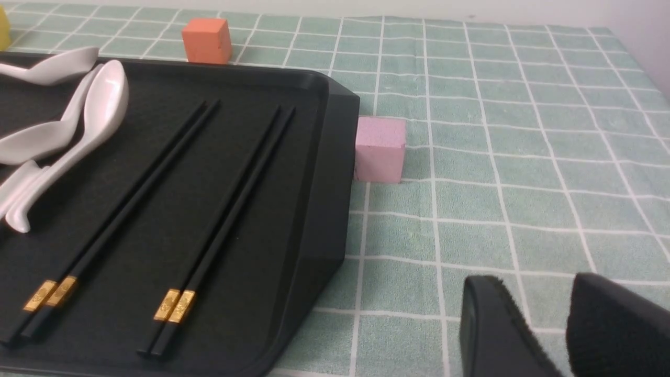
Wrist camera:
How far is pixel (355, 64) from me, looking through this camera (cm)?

Estimated at 51.7 cm.

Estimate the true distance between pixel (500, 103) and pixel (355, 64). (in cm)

roughly 16.0 cm

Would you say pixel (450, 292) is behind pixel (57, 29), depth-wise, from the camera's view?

no

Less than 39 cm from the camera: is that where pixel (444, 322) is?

yes

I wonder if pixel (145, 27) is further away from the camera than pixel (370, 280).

yes

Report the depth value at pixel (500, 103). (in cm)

Maybe 45.7 cm.

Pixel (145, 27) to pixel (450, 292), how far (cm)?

It comes to 51.7 cm.

